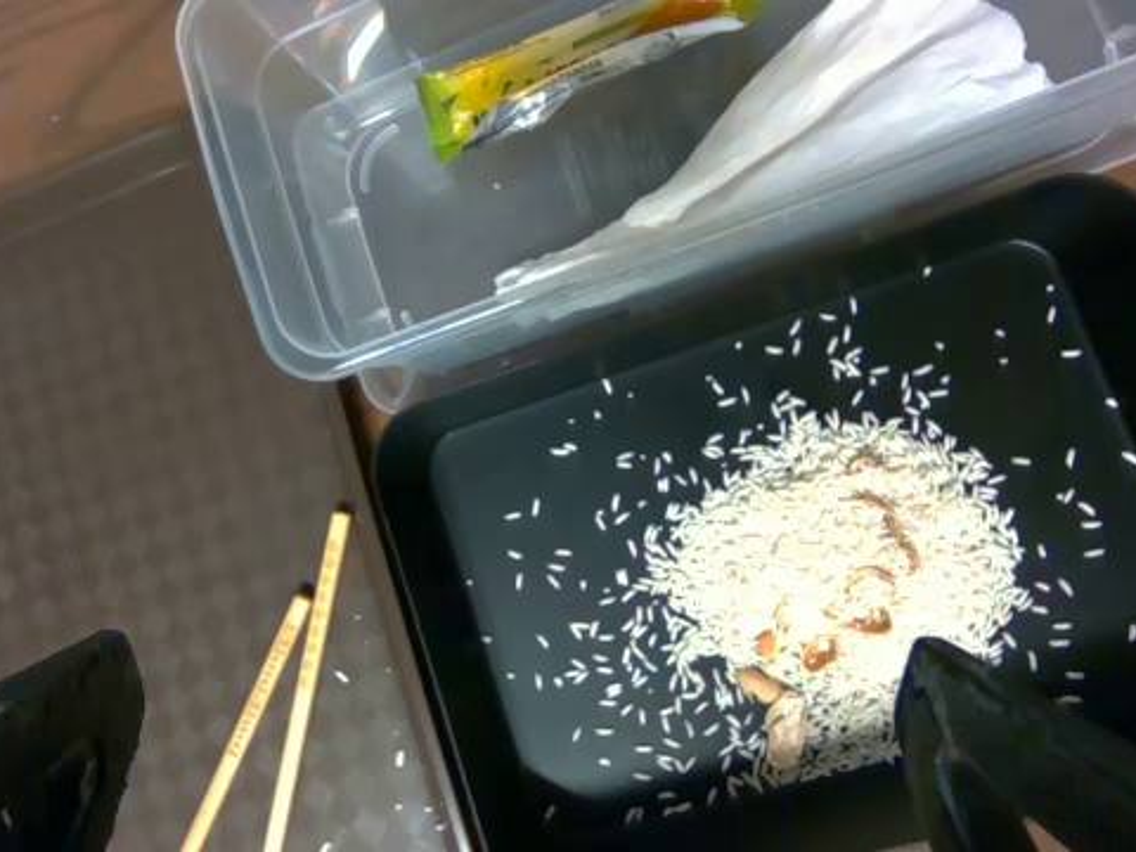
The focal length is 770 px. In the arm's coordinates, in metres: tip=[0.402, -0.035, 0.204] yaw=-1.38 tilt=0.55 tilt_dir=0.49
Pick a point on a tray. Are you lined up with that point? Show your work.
Tray: at (1007, 287)
Where the gripper would land: (606, 562)
Error right in the picture ≈ 0.147 m
Error up in the picture ≈ 0.103 m
Picture right, in the arm's axes = (cos(yaw), sin(yaw)) = (cos(-1.38), sin(-1.38)) = (0.190, -0.982)
Picture up, in the arm's axes = (-sin(yaw), cos(yaw)) = (0.982, 0.190)
Move = error right * picture right + error up * picture up = 0.147 * (0.190, -0.982) + 0.103 * (0.982, 0.190) = (0.129, -0.125) m
Goal = tip + move = (0.402, -0.035) + (0.129, -0.125) = (0.531, -0.160) m
Distance to move = sqrt(0.129^2 + (-0.125)^2) = 0.180 m
Lined up (within 0.02 m)? 0.180 >= 0.02, so no
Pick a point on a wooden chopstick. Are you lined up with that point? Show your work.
Wooden chopstick: at (297, 611)
Where the gripper would land: (606, 562)
Error right in the picture ≈ -0.129 m
Error up in the picture ≈ -0.024 m
Picture right, in the arm's axes = (cos(yaw), sin(yaw)) = (cos(-1.38), sin(-1.38)) = (0.190, -0.982)
Picture up, in the arm's axes = (-sin(yaw), cos(yaw)) = (0.982, 0.190)
Move = error right * picture right + error up * picture up = -0.129 * (0.190, -0.982) + (-0.024) * (0.982, 0.190) = (-0.048, 0.122) m
Goal = tip + move = (0.402, -0.035) + (-0.048, 0.122) = (0.354, 0.087) m
Distance to move = sqrt((-0.048)^2 + 0.122^2) = 0.131 m
Lined up (within 0.02 m)? 0.131 >= 0.02, so no
